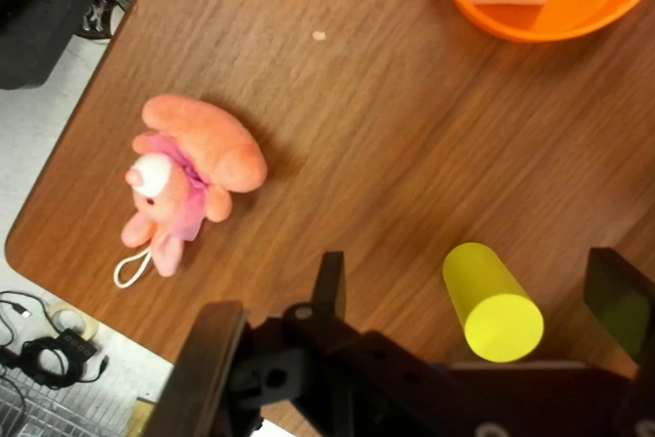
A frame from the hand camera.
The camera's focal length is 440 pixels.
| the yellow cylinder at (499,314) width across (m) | 0.03 |
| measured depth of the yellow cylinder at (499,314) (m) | 0.16 |
